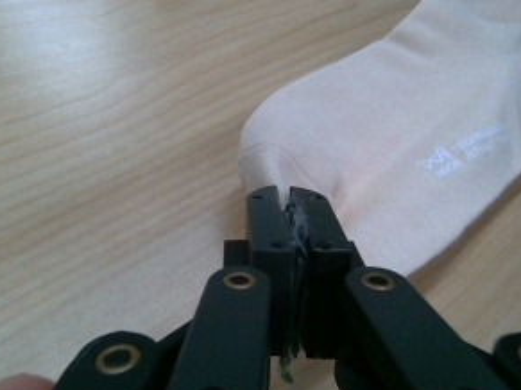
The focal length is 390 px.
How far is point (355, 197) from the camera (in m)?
0.128
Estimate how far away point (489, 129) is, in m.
0.152
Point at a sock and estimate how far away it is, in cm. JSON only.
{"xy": [410, 129], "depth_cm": 14.8}
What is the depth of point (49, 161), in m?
0.143
